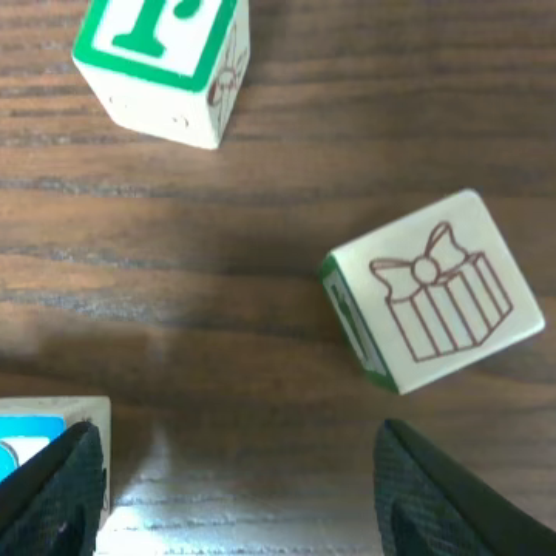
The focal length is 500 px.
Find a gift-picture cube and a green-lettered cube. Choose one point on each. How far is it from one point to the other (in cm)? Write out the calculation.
Gift-picture cube: at (437, 294), depth ≈ 9.3 cm
Green-lettered cube: at (162, 54), depth ≈ 10.2 cm
Offset across the image ≈ 7.1 cm
Depth offset = 10.2 - 9.3 = 0.9 cm
Distance = sqrt(offset across the image^2 + depth offset^2) = sqrt(7.1^2 + 0.9^2) = 7.2 cm
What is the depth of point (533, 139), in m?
0.126
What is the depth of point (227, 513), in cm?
11.8
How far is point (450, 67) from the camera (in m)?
0.129
